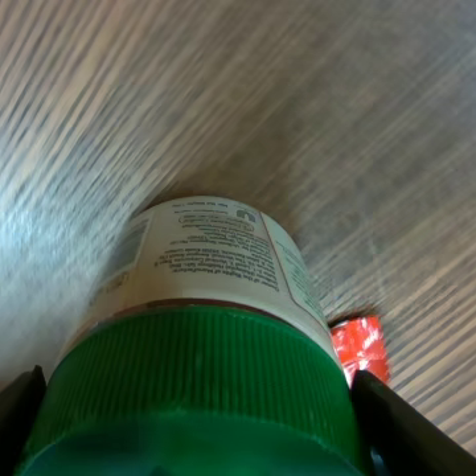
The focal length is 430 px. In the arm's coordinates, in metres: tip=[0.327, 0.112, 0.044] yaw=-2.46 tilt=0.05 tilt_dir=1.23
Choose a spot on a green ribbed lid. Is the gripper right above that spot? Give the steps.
Green ribbed lid: pixel (196, 390)
Going straight down, the gripper lands at: (207, 267)
Error right in the picture ≈ 0.000 m
Error up in the picture ≈ 0.024 m, after correcting for the viewing angle (in raw pixels, the point is below the landing spot)
Picture right, in the arm's axes = (cos(yaw), sin(yaw)) = (cos(-2.46), sin(-2.46)) = (-0.777, -0.630)
Picture up, in the arm's axes = (-sin(yaw), cos(yaw)) = (0.630, -0.777)
Move = error right × picture right + error up × picture up = 0.000 × (-0.777, -0.630) + 0.024 × (0.630, -0.777) = (0.015, -0.019) m
Target = tip + move = (0.327, 0.112) + (0.015, -0.019) = (0.342, 0.093) m
Distance to move = √(0.015² + (-0.019)²) = 0.024 m
Lined up (within 0.02 m)? 0.024 ≥ 0.02, so no
